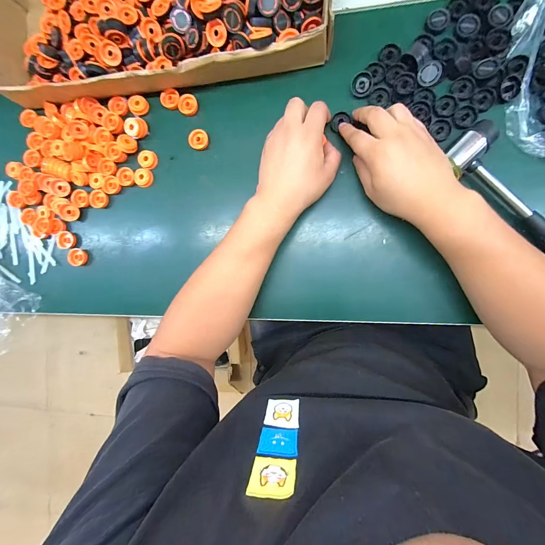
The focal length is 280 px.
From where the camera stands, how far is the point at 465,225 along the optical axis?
0.891 ft

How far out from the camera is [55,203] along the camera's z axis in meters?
0.407

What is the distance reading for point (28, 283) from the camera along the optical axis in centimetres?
43.4

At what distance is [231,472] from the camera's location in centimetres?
21.8

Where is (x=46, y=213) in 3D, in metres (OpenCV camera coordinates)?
(-0.338, -0.088, 0.412)

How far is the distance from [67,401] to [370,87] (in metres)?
1.692

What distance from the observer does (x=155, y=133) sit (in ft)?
1.293

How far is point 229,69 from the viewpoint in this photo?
33.1 centimetres

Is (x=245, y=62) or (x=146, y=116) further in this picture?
(x=146, y=116)

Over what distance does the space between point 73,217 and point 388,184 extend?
0.436 metres

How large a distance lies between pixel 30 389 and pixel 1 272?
1.427 meters

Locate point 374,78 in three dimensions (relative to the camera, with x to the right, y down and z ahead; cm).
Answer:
(12.7, -24.1, 34.2)

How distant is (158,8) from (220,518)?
541 millimetres

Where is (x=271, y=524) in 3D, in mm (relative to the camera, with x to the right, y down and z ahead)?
(0, 167, 182)

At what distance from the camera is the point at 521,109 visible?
32.2 cm

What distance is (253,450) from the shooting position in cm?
24.5

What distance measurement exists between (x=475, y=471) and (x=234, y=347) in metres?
0.854

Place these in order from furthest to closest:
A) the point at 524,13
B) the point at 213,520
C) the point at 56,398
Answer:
the point at 56,398, the point at 524,13, the point at 213,520

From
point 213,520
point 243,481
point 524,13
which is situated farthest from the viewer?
point 524,13

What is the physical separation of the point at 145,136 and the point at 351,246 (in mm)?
330

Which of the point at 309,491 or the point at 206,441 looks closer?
the point at 309,491

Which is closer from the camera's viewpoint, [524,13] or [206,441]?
[206,441]

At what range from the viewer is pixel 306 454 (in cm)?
24.1
